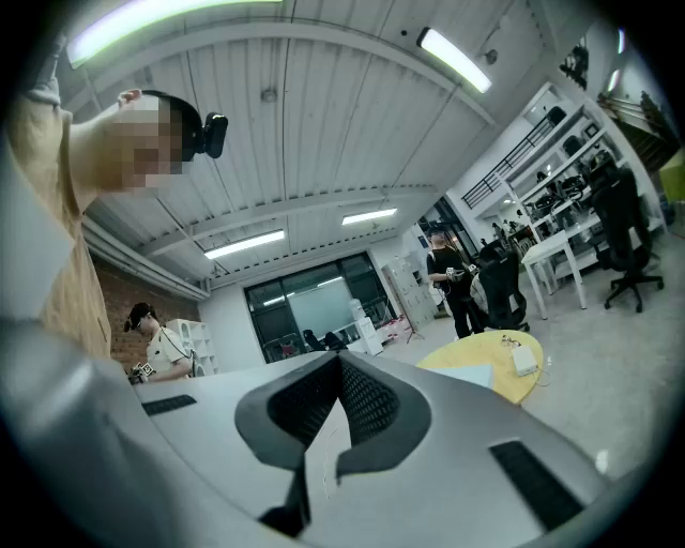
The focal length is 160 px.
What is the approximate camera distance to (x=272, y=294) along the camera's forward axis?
15.692ft

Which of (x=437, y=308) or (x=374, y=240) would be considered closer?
(x=437, y=308)

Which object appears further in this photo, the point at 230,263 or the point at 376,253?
the point at 376,253

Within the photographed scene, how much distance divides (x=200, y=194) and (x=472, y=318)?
13.961 feet

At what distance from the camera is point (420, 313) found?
4.600 meters

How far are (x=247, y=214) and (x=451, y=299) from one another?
3448mm

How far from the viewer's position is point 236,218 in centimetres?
236.2

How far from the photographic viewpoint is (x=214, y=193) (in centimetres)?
187.5

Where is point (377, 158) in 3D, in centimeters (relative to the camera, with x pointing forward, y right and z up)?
(251.0, 67.4, 199.0)

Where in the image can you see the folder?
[471, 376]

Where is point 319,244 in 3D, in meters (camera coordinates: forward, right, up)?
(4.896, -0.609, 0.805)

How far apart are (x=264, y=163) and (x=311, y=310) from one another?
4072mm

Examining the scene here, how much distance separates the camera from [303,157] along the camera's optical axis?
6.664 ft

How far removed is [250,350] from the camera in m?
3.744

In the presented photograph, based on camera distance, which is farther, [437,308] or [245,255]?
[437,308]

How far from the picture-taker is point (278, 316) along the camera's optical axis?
4.611 m

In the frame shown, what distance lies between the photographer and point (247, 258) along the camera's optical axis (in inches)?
154.16

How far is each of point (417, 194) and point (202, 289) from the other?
6330 millimetres
